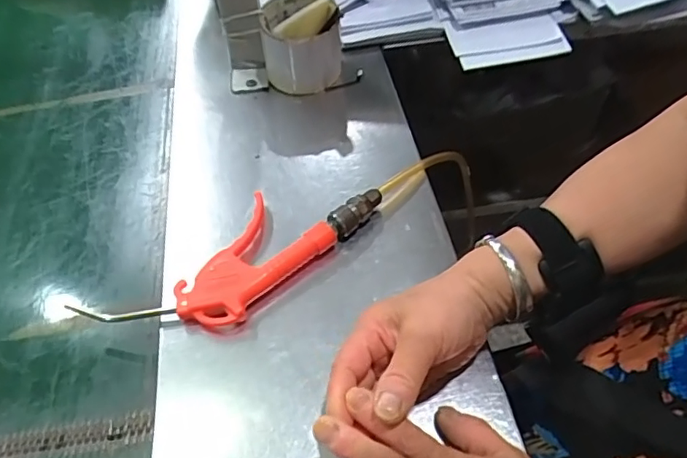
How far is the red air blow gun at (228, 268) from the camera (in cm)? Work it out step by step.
Endpoints: (66, 307), (382, 193)
Physical size ~ 26.8 cm
Apparent size = sqrt((382 - 66)**2 + (307 - 193)**2) = 336 px
Focal length ~ 550 px
Depth = focal length * physical size / apparent size = 550 * 26.8 / 336 = 43.9 cm
